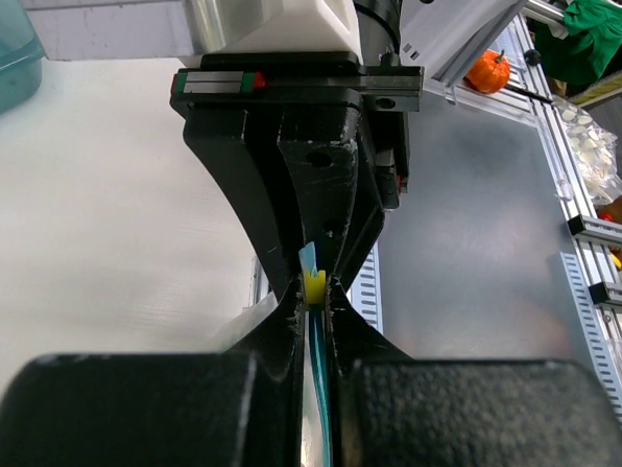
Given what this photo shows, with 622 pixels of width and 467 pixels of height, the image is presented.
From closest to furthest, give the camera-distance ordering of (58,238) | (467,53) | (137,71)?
(58,238) → (137,71) → (467,53)

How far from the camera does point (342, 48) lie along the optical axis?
0.119m

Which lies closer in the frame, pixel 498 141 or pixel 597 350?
pixel 597 350

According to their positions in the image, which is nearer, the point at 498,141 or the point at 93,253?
the point at 93,253

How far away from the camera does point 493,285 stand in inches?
22.09

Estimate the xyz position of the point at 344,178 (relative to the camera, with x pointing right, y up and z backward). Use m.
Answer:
(0.011, 0.018, -0.131)

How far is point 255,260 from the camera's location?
17.94 inches

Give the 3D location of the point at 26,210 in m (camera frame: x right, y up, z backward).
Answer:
(-0.275, 0.022, -0.398)

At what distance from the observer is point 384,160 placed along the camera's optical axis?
16.6 cm

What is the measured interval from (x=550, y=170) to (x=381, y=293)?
481 millimetres

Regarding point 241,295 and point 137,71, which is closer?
point 241,295

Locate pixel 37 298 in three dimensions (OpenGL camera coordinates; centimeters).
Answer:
(-24.5, -5.8, -36.7)

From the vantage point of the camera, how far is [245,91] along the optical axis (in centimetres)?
12.5

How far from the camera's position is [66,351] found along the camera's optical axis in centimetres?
35.5

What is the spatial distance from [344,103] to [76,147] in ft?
1.389

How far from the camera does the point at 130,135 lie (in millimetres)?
476

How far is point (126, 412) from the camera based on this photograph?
32mm

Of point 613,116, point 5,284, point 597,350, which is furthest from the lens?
point 613,116

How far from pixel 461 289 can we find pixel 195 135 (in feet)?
1.585

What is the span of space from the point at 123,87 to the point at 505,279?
56.9 cm

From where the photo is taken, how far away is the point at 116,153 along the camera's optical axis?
0.459 metres

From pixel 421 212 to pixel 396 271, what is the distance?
111 mm

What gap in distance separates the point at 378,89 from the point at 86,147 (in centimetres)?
42.6
